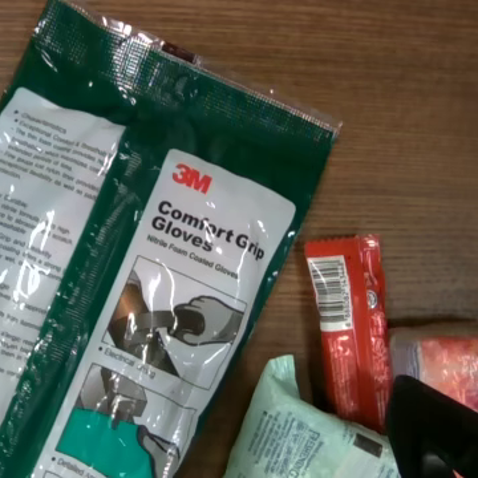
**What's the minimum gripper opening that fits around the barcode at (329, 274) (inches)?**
0.6 inches

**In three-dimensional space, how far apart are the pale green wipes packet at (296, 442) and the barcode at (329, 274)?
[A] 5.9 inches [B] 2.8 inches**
B

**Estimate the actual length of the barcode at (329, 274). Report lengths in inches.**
1.2 inches

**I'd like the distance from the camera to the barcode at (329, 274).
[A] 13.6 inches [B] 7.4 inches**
B

